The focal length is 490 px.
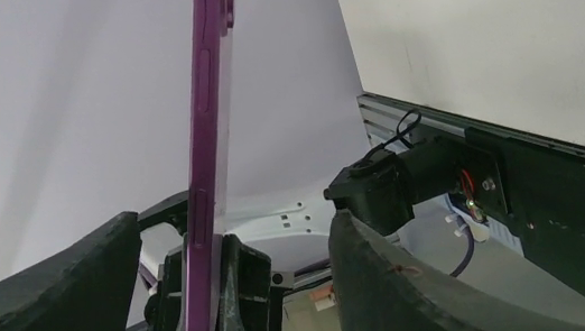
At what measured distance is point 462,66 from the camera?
48.9 centimetres

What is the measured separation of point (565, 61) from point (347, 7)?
440 mm

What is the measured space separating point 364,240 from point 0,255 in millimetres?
887

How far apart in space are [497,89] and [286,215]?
0.879 feet

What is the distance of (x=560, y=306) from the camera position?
18.68 inches

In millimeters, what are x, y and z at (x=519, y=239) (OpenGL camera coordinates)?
(223, -73, -503)

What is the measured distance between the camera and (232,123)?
832 millimetres

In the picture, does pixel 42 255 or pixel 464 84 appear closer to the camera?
pixel 464 84

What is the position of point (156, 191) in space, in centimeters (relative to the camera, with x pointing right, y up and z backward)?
(-24.1, -4.5, -83.1)

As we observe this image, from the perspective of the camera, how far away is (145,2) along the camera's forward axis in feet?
2.475

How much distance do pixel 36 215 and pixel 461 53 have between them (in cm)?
71.6

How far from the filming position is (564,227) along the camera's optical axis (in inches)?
16.71

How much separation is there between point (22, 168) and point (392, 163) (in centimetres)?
61.1

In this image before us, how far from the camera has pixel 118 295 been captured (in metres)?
0.102

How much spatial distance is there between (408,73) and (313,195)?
0.198 metres

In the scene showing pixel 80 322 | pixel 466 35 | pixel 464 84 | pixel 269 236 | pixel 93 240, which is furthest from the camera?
pixel 269 236

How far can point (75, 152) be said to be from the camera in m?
0.790

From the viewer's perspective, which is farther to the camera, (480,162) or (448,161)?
(448,161)

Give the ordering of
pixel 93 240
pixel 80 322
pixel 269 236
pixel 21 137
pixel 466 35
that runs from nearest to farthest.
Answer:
pixel 80 322
pixel 93 240
pixel 466 35
pixel 269 236
pixel 21 137

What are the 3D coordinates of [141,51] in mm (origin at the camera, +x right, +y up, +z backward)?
(-250, 188, -771)

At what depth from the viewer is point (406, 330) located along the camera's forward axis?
7.6cm

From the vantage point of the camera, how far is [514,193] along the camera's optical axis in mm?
481

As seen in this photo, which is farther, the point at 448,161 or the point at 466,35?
the point at 448,161
